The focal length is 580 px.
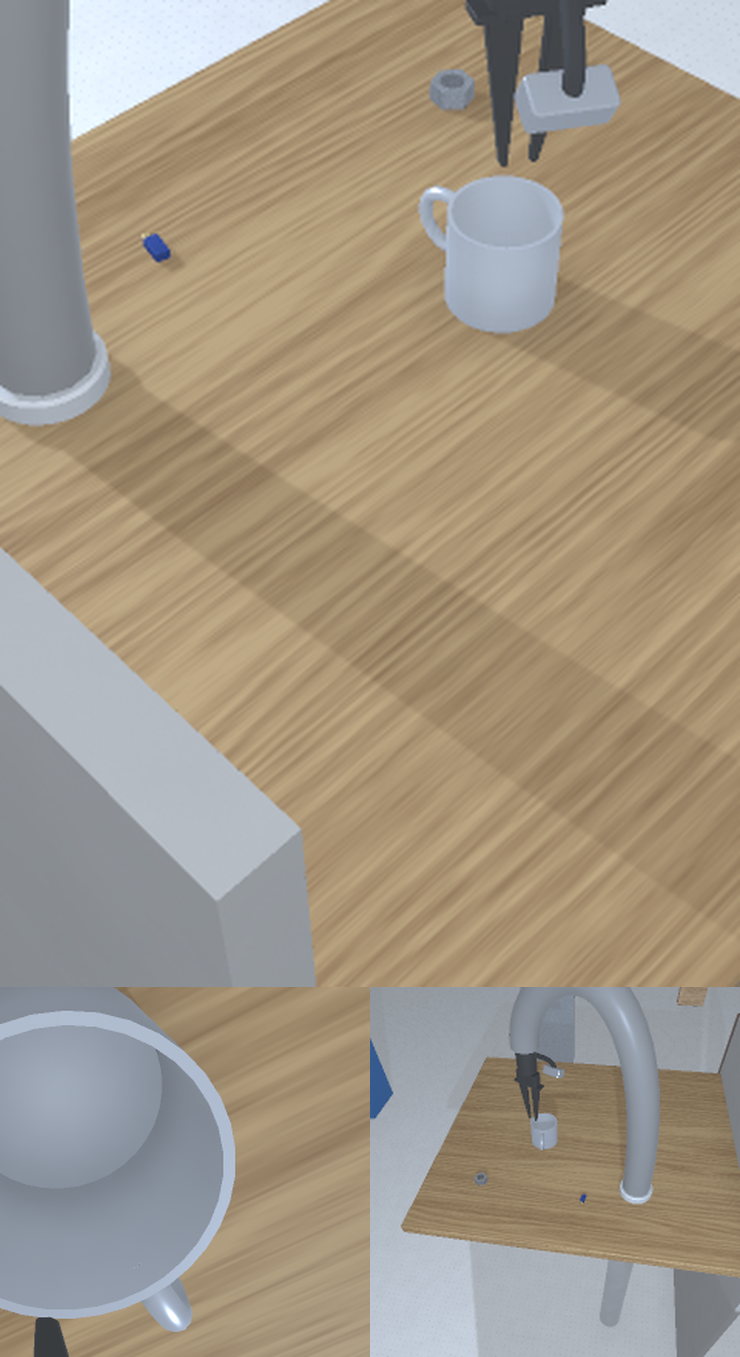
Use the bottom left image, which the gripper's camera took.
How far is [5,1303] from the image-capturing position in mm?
146

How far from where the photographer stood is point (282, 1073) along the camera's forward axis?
0.223m

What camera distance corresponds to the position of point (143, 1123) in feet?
0.700

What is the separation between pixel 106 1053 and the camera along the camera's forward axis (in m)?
0.199

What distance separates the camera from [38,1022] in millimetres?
119

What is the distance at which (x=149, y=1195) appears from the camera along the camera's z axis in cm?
18.9

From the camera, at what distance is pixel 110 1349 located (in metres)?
0.260

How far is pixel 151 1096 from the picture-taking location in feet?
0.688
